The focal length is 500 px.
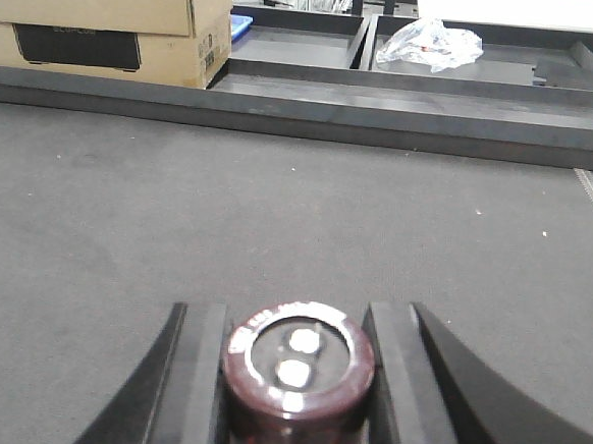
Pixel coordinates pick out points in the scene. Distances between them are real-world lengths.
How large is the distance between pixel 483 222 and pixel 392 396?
0.712 m

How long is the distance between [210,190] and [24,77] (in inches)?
17.86

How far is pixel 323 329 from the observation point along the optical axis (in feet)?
0.325

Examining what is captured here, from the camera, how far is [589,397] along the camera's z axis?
51.6cm

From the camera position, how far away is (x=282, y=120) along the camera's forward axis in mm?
933

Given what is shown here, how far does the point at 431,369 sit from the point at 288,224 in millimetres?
635

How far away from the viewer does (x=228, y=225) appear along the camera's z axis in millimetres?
717

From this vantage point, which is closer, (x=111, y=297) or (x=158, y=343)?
(x=158, y=343)

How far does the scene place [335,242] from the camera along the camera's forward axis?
2.282ft

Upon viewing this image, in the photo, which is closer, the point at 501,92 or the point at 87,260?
the point at 87,260

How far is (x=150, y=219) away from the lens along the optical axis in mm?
724

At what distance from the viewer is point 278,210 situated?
2.459 ft

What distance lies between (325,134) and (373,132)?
8.9cm

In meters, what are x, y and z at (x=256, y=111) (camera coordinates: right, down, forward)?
(-0.075, -0.205, 0.923)

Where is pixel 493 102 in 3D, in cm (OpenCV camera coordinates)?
(43.1, -26.3, 109.8)

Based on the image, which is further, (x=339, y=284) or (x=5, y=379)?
(x=339, y=284)

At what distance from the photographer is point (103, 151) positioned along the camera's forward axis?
87.1cm
